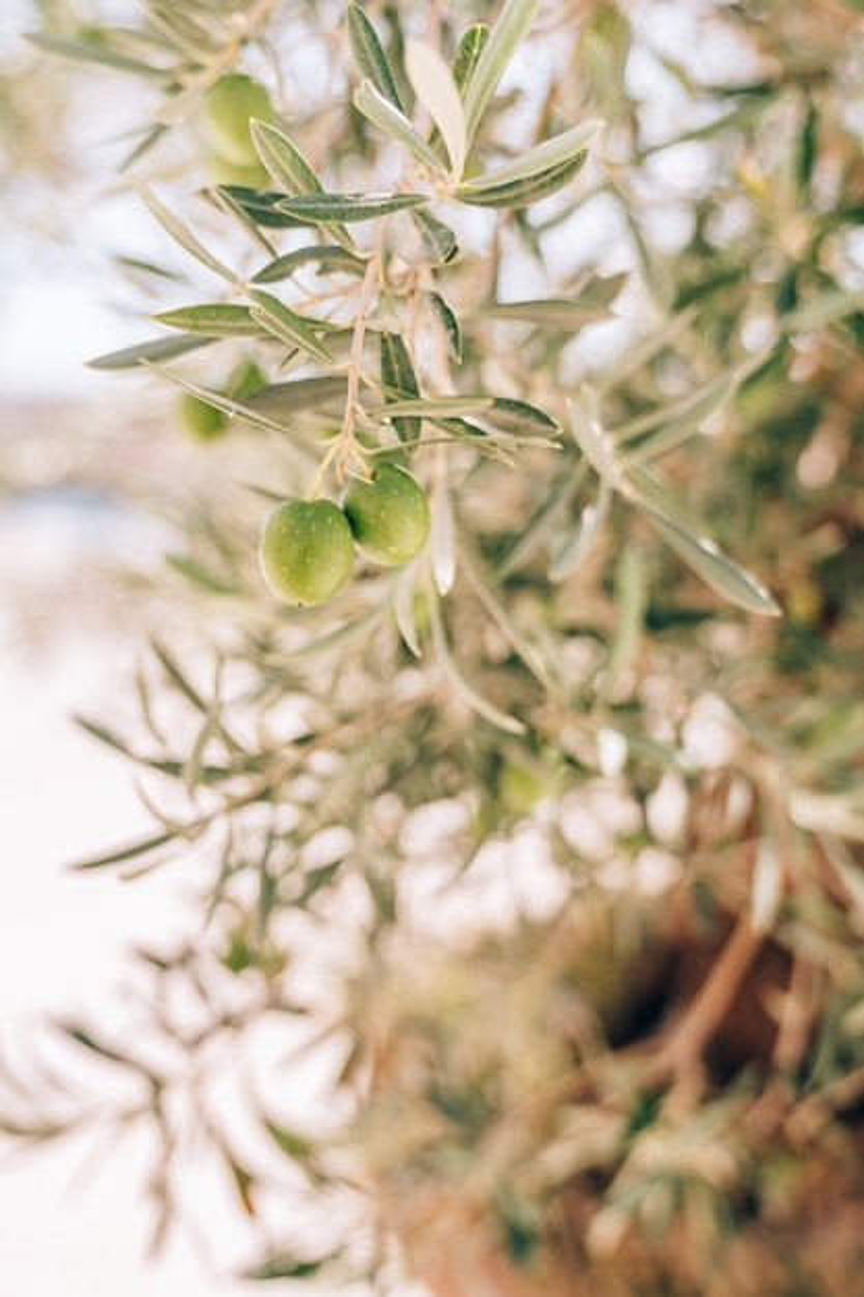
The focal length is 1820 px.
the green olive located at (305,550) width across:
2 cm
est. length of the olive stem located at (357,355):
5 cm
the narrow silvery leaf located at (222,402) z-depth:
34 cm
